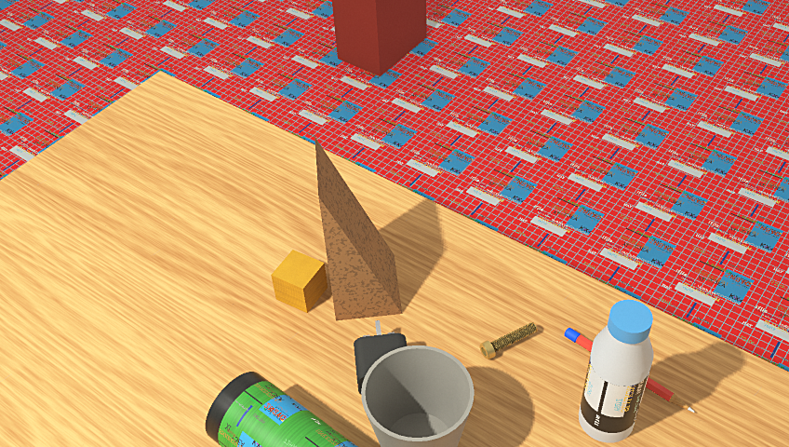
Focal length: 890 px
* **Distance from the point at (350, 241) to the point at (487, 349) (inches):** 6.0
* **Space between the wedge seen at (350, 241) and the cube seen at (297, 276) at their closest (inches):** 0.2
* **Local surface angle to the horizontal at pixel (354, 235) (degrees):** 69
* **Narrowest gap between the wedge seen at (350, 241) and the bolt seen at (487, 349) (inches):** 3.2
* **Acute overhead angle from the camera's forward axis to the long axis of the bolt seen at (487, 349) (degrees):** 63
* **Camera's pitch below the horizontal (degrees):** 46
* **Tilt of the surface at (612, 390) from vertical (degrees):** 0
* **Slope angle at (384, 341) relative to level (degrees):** 0
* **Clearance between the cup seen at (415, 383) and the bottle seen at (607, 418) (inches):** 3.6
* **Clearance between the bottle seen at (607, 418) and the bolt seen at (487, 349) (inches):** 3.0
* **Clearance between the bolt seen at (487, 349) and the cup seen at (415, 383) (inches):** 2.6
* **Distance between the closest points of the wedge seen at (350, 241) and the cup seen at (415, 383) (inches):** 3.7
